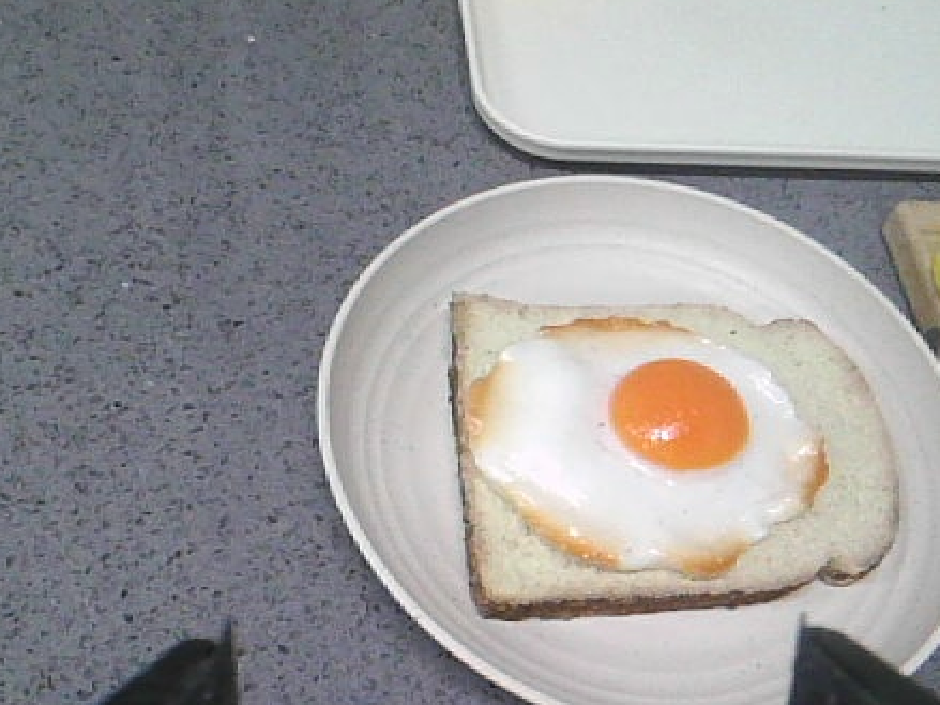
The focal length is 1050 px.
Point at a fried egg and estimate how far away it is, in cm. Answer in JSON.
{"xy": [649, 448], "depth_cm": 30.4}
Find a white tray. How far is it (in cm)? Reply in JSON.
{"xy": [887, 80], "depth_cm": 46.9}
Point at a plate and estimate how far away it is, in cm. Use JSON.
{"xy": [679, 676], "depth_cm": 28.9}
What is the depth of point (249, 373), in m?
0.328
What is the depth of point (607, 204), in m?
0.367
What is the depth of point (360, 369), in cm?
31.8
